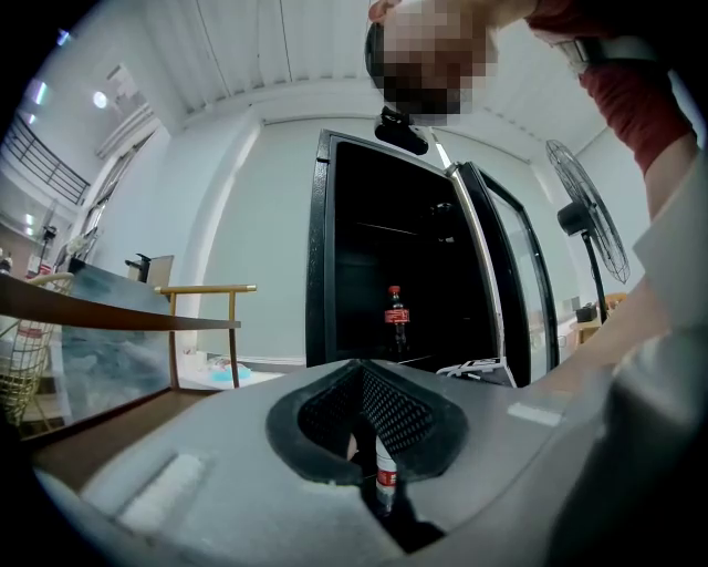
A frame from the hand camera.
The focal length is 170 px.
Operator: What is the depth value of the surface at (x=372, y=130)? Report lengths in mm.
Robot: I'd say 1238 millimetres.
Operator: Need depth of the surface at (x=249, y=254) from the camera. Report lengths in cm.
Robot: About 86.5 centimetres.
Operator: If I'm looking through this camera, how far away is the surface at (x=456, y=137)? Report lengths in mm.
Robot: Close to 1345 millimetres.
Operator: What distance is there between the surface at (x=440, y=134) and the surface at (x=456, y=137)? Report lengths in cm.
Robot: I get 21.1 centimetres.
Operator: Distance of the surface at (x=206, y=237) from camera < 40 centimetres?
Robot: No
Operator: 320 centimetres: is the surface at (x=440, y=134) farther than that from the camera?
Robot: No
